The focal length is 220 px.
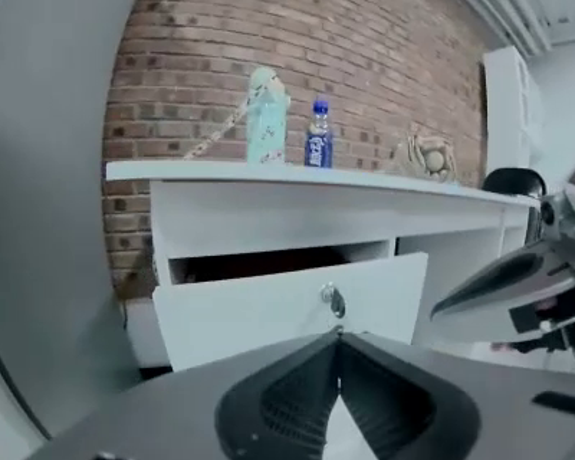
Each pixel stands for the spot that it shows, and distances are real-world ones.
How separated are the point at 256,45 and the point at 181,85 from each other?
29.9 centimetres

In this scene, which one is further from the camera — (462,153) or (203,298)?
(462,153)

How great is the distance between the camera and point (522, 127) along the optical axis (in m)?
0.84

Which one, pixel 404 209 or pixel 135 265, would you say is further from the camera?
pixel 135 265

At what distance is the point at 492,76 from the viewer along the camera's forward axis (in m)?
0.94

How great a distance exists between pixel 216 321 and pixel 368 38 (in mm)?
1201

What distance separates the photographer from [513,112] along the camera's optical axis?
33.83 inches

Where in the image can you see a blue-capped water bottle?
(318,135)

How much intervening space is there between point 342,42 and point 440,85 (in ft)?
2.27

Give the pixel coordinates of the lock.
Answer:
(334,299)

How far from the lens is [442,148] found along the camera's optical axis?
0.26 meters

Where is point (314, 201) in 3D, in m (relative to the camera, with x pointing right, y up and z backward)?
(0.031, 0.033, -0.254)

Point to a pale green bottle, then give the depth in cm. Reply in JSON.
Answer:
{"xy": [266, 118], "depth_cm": 38.0}

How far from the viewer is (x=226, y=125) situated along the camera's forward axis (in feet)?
2.28

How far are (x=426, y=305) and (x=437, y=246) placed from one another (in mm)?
257

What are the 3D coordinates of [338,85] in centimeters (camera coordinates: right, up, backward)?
(18.7, 59.2, -77.5)

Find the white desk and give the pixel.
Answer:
(299, 181)

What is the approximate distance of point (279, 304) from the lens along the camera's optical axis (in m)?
0.27

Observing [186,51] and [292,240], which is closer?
[292,240]

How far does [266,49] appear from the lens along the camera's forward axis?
669 millimetres

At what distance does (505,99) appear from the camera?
89.5 centimetres
